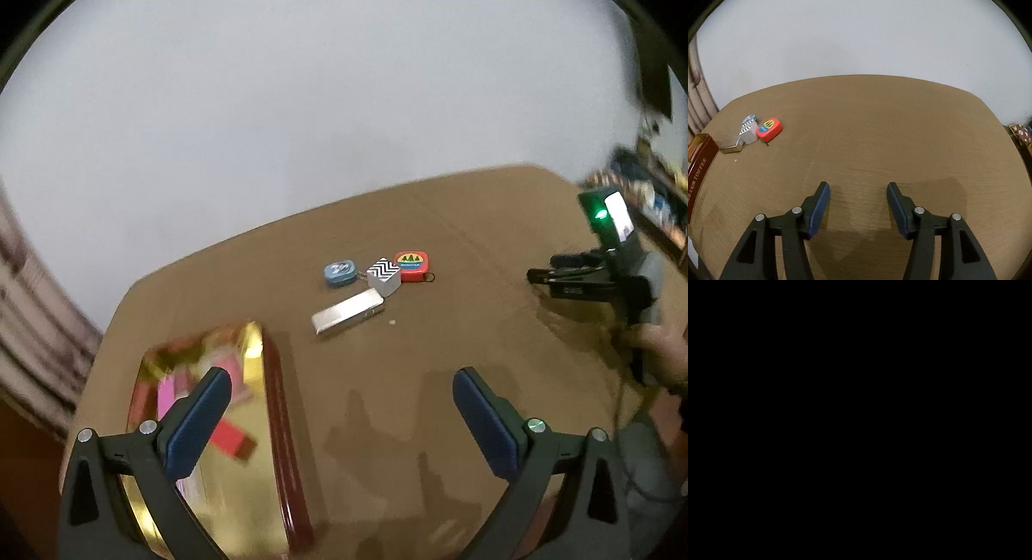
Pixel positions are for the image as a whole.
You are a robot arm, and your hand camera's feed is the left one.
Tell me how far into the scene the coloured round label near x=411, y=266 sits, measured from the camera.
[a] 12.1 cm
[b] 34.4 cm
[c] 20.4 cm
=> b
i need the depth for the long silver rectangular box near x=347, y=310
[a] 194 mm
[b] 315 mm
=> b
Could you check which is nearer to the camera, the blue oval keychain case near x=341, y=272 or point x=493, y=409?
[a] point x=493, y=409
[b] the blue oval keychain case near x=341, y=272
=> a
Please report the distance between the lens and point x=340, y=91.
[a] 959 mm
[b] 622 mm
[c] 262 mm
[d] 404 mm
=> d
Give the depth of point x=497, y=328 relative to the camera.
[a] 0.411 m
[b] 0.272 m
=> b
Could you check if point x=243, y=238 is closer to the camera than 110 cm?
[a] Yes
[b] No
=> a
